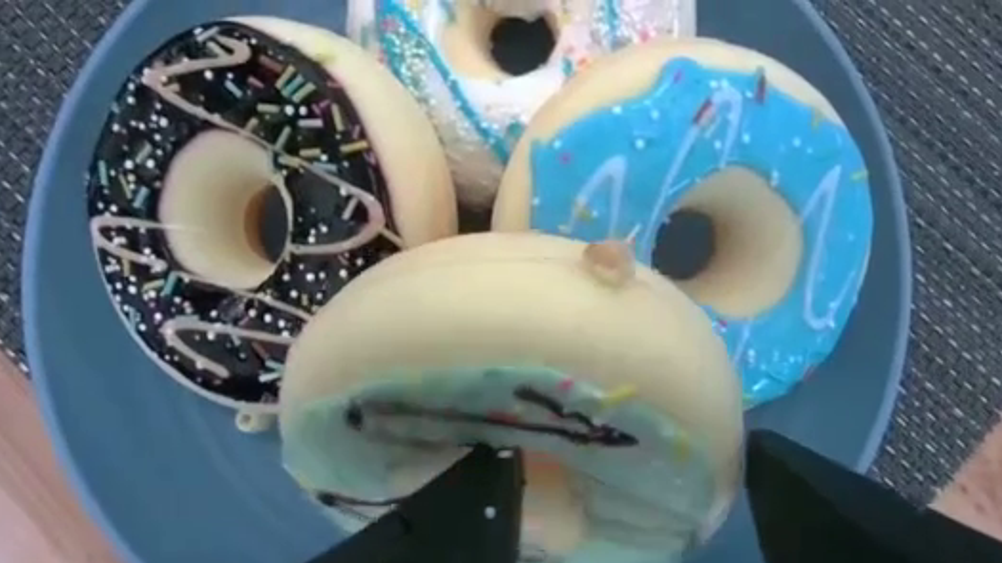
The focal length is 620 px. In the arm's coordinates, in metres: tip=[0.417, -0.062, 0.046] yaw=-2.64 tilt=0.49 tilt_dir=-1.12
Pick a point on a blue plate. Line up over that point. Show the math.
Blue plate: at (79, 409)
Spot straight below the gripper: (636, 453)
Offset right in the image ≈ -0.118 m
Offset up in the image ≈ 0.009 m
Image right, in the arm's axes = (cos(yaw), sin(yaw)) = (cos(-2.64), sin(-2.64)) = (-0.877, -0.481)
Image up, in the arm's axes = (-sin(yaw), cos(yaw)) = (0.481, -0.877)
Move = offset right × image right + offset up × image up = -0.118 × (-0.877, -0.481) + 0.009 × (0.481, -0.877) = (0.108, 0.049) m
Goal = tip + move = (0.417, -0.062) + (0.108, 0.049) = (0.525, -0.013) m
Distance to move = √(0.108² + 0.049²) = 0.119 m
Lined up before moving (within 0.02 m)? 0.119 ≥ 0.02, so no
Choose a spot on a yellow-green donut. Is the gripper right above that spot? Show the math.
Yellow-green donut: at (520, 409)
Spot straight below the gripper: (636, 453)
Offset right in the image ≈ -0.020 m
Offset up in the image ≈ 0.007 m
Image right, in the arm's axes = (cos(yaw), sin(yaw)) = (cos(-2.64), sin(-2.64)) = (-0.877, -0.481)
Image up, in the arm's axes = (-sin(yaw), cos(yaw)) = (0.481, -0.877)
Move = offset right × image right + offset up × image up = -0.020 × (-0.877, -0.481) + 0.007 × (0.481, -0.877) = (0.021, 0.003) m
Goal = tip + move = (0.417, -0.062) + (0.021, 0.003) = (0.438, -0.059) m
Distance to move = √(0.021² + 0.003²) = 0.021 m
Lined up (within 0.02 m)? 0.021 ≥ 0.02, so no
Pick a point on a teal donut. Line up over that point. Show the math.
Teal donut: at (518, 315)
Spot straight below the gripper: (636, 453)
Offset right in the image ≈ -0.020 m
Offset up in the image ≈ 0.020 m
Image right, in the arm's axes = (cos(yaw), sin(yaw)) = (cos(-2.64), sin(-2.64)) = (-0.877, -0.481)
Image up, in the arm's axes = (-sin(yaw), cos(yaw)) = (0.481, -0.877)
Move = offset right × image right + offset up × image up = -0.020 × (-0.877, -0.481) + 0.020 × (0.481, -0.877) = (0.027, -0.008) m
Goal = tip + move = (0.417, -0.062) + (0.027, -0.008) = (0.444, -0.070) m
Distance to move = √(0.027² + (-0.008)²) = 0.028 m
Lined up before moving (within 0.02 m)? 0.028 ≥ 0.02, so no
